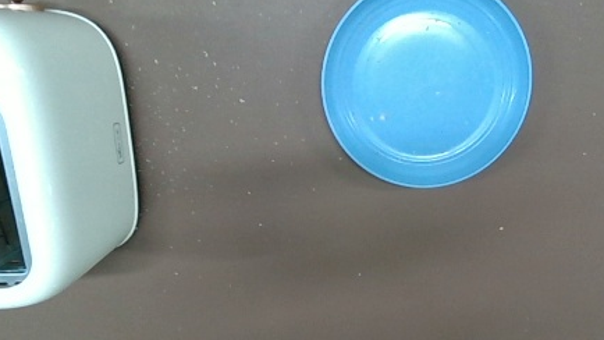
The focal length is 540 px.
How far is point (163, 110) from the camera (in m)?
0.530
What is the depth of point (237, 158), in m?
0.547
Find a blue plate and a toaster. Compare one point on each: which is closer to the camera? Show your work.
Blue plate: pixel (427, 60), depth ≈ 51.8 cm
Toaster: pixel (25, 167), depth ≈ 37.9 cm
Compare the depths: 37.9 < 51.8
Closer to the camera: toaster
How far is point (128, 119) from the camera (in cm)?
53.0
